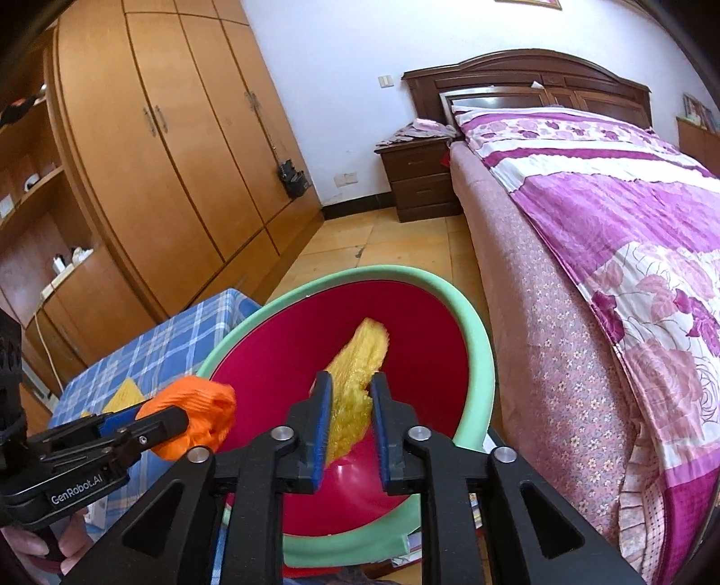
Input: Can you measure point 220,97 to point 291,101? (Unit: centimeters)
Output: 72.4 cm
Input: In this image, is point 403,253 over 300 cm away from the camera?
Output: nope
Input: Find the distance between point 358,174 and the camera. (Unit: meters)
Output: 1.930 m
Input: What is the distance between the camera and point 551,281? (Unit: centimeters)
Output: 34.7 cm
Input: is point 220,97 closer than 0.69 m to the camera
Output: nope
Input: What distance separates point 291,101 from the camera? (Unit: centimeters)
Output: 160.3 cm
